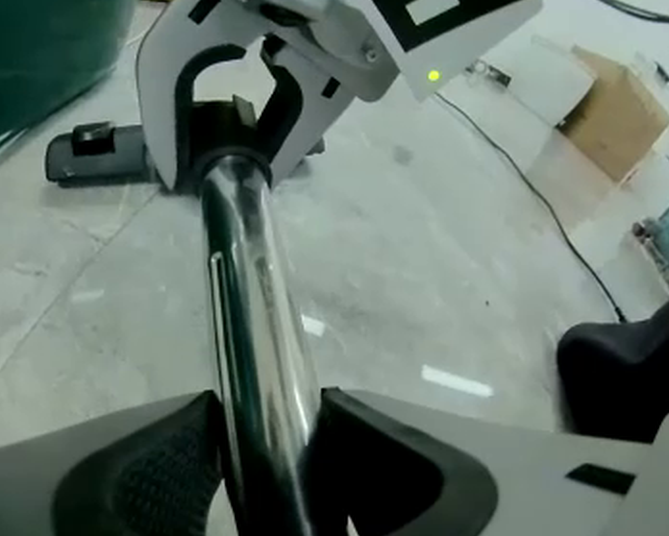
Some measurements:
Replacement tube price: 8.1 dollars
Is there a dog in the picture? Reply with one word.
No
Determine whether the point at (252, 2) is positioned farther from the camera than the point at (102, 156).
no
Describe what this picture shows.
A gripper with black pads holds a shiny metal tube above a pale, glossy floor, with another white and black gripper around the tube farther up and a cardboard box and a dark cable in the background.
Pick the farther one: the point at (518, 356) or the wand at (258, 331).
the point at (518, 356)
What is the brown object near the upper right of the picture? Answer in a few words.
An open cardboard box
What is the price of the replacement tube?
The replacement tube costs 8.1 dollars.
